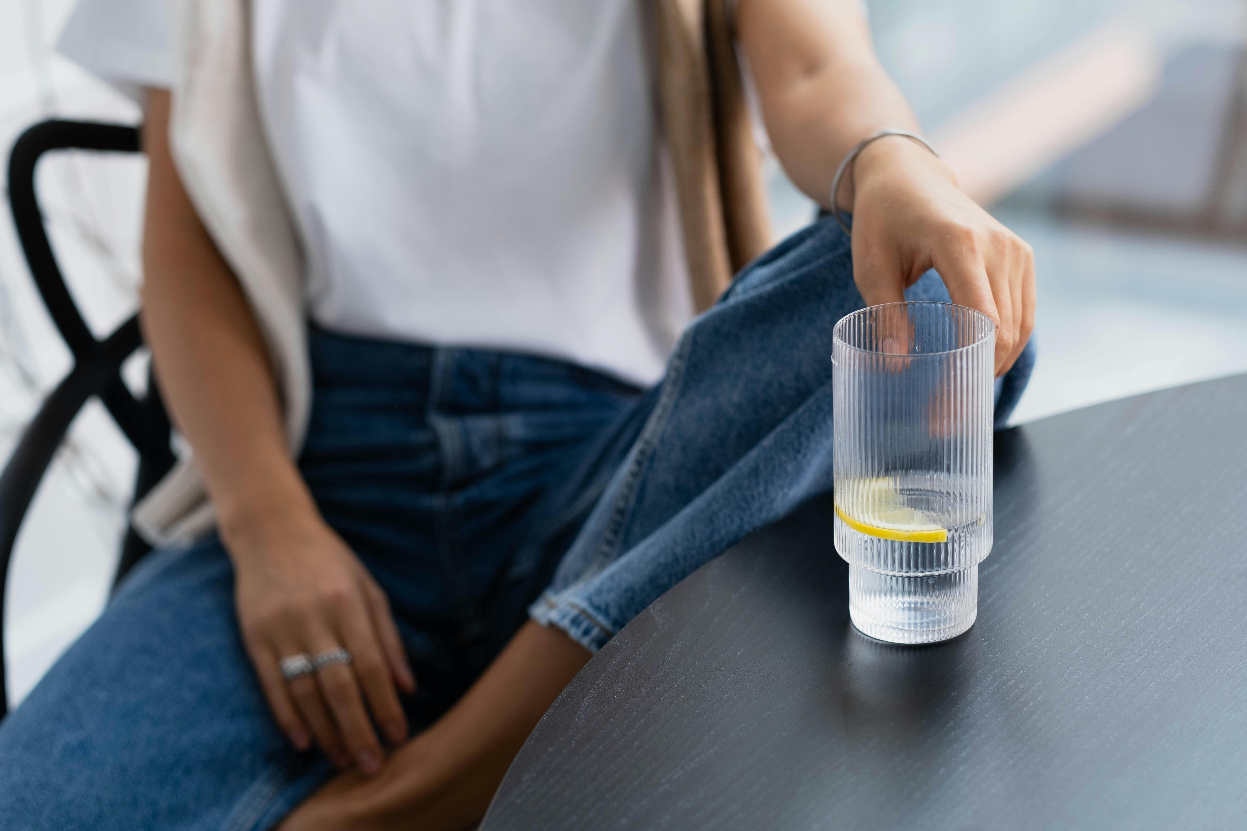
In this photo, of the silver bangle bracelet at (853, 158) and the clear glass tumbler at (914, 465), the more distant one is the silver bangle bracelet.
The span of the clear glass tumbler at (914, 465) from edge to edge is 60 mm.
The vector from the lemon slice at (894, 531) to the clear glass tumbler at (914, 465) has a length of 27 mm.
